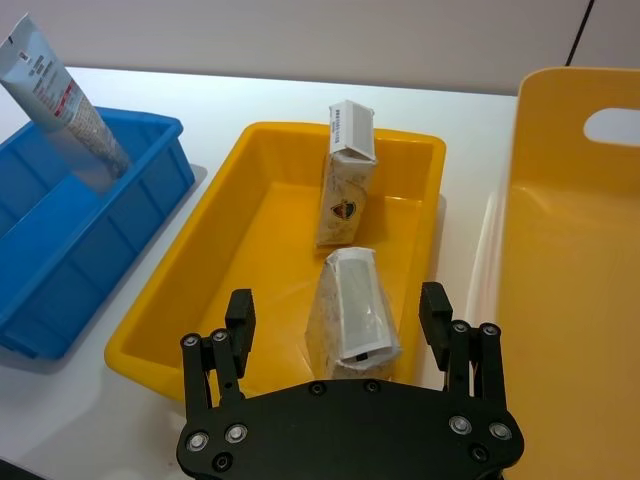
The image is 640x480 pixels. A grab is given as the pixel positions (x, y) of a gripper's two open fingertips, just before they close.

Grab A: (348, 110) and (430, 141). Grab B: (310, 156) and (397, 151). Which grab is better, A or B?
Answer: B

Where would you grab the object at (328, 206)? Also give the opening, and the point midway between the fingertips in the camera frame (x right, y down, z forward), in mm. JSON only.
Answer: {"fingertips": [[318, 159], [389, 151]], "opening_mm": 55, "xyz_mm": [25, -65, 303]}

